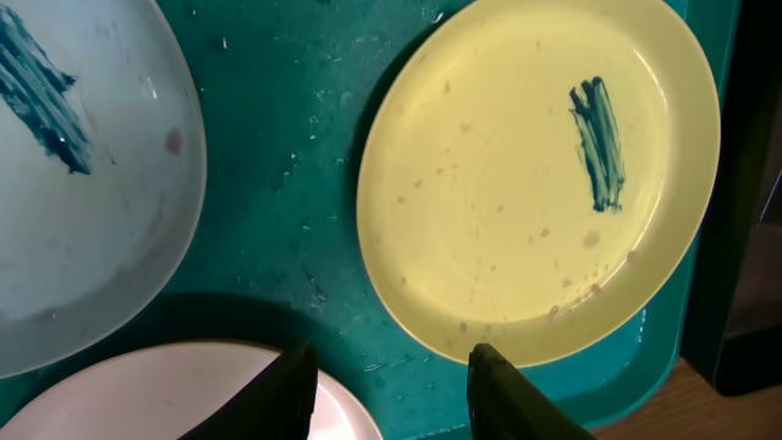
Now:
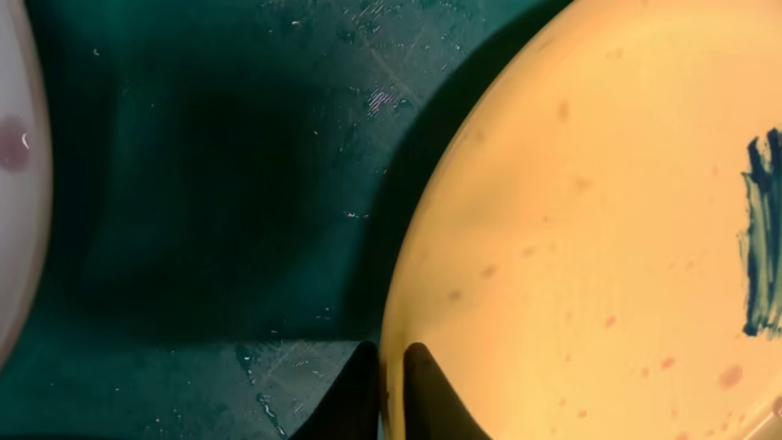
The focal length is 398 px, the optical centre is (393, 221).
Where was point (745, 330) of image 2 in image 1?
[595, 208]
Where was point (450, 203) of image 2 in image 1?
[390, 147]
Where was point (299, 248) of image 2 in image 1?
[313, 181]
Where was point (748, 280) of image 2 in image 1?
[589, 176]
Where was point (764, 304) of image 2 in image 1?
[604, 190]
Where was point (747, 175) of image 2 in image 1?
[573, 110]
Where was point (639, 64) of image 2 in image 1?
[489, 57]
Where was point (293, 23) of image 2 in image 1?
[295, 62]
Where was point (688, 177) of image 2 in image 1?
[534, 118]
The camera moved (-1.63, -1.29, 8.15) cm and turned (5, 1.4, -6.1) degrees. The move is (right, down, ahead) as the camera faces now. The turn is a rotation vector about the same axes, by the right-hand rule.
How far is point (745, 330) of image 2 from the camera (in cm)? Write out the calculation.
Same point in image 1: (595, 208)
Lens distortion: small
Without the rotation = (595, 208) rotated by (-5, -1.4, 6.1) degrees = (582, 264)
Shift in x = 582 - 745 = -163 px
Pixels from centre = 582 - 393 = 189 px
Depth = (focal length * move right - pixels from centre * move ahead) / shift = (398 * (-1.63) - 189 * 8.15) / (-163) = (-648.74 - 1540.35) / (-163) = -2189.09 / (-163) = 13.4 cm
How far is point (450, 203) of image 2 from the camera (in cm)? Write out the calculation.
Same point in image 1: (390, 147)
Lens distortion: small
Without the rotation = (390, 147) rotated by (-5, -1.4, 6.1) degrees = (386, 182)
Shift in x = 386 - 450 = -64 px
Pixels from centre = 386 - 393 = -7 px
Depth = (focal length * move right - pixels from centre * move ahead) / shift = (398 * (-1.63) - (-7) * 8.15) / (-64) = (-648.74 - (-57.05)) / (-64) = -591.69 / (-64) = 9.2 cm
